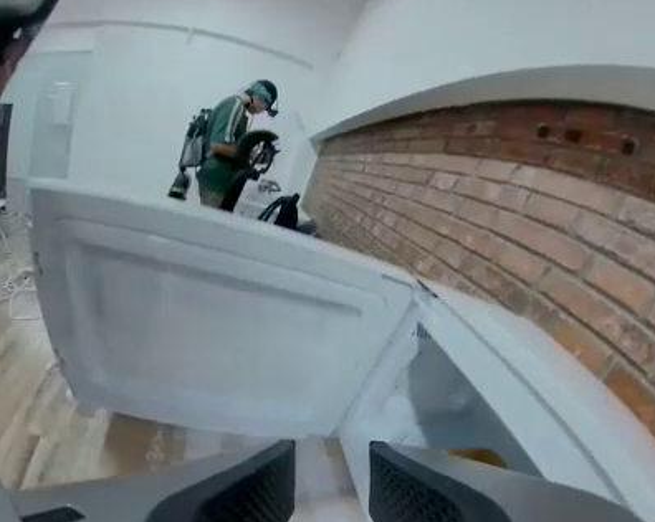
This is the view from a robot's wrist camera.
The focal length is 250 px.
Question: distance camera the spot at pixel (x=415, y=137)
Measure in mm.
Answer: 928 mm.

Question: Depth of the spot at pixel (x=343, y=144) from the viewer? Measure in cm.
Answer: 182.8 cm.

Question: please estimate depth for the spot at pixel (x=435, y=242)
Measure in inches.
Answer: 26.4 in.

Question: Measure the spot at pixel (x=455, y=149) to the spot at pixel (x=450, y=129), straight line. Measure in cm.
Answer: 10.1 cm.

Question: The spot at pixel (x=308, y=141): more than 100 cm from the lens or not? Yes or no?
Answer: Yes.

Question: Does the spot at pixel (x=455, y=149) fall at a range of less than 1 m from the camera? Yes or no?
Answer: Yes.

